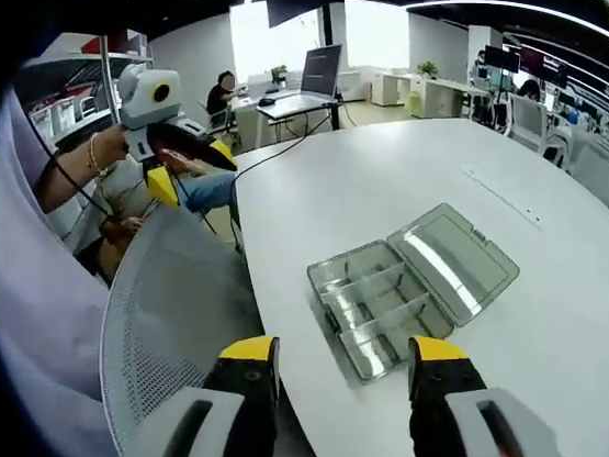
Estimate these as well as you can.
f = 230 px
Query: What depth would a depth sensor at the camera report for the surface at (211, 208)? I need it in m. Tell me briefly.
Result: 1.16 meters or so.
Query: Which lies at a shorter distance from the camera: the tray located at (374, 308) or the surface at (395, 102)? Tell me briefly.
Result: It's the tray located at (374, 308).
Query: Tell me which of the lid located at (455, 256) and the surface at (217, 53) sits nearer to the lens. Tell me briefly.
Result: The lid located at (455, 256) is nearer.
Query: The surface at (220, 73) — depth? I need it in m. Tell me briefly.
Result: The camera is 3.41 meters from the surface at (220, 73).
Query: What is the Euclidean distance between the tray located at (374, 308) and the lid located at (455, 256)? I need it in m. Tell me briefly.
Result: Around 0.13 meters, point to point.
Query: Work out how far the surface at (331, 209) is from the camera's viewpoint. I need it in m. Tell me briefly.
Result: Estimated at 0.46 meters.
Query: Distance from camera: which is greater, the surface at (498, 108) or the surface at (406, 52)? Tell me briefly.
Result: I think the surface at (406, 52).
